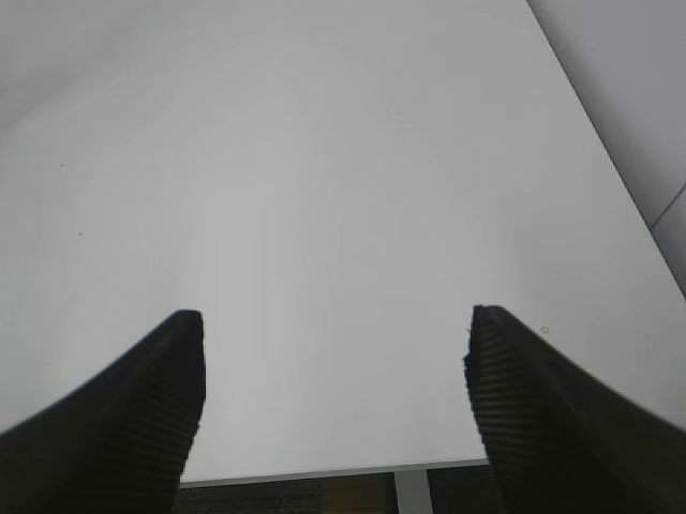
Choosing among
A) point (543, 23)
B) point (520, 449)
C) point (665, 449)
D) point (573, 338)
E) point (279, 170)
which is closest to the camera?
point (665, 449)

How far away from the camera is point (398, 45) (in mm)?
575

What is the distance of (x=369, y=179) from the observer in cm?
46.2

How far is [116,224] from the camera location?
0.445m

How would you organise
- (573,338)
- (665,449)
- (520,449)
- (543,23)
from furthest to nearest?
(543,23) → (573,338) → (520,449) → (665,449)

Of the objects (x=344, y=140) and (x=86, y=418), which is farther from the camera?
(x=344, y=140)

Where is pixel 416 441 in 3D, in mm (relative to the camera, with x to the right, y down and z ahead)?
(45, 129, 334)

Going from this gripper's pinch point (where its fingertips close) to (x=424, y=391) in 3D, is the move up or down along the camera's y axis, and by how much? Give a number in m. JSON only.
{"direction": "down", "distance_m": 0.077}

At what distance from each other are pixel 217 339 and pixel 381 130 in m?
0.246

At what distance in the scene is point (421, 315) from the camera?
383 millimetres

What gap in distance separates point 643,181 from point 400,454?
342 millimetres

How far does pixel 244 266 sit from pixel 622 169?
0.373m

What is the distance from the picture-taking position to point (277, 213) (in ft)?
1.459

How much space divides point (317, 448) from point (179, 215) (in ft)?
0.743

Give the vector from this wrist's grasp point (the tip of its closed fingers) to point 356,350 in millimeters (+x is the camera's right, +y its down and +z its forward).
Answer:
(9, 54, 249)

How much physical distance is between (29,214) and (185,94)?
18.7 centimetres

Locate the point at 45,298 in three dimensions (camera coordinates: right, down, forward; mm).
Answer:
(-230, 47, 407)

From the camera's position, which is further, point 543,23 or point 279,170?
point 543,23

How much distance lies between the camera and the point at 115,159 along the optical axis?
490 mm

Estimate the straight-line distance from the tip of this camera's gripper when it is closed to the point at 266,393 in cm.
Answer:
25.4

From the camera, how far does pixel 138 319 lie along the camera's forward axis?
393mm

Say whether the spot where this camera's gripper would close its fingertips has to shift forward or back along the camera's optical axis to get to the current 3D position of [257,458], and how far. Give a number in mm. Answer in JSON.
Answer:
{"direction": "forward", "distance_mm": 212}

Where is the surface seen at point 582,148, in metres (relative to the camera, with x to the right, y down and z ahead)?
(0.212, -0.080, 0.474)

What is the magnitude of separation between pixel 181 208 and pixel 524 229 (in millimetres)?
287

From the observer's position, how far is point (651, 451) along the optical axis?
67mm

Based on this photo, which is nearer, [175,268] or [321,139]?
[175,268]

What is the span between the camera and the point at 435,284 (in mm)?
398
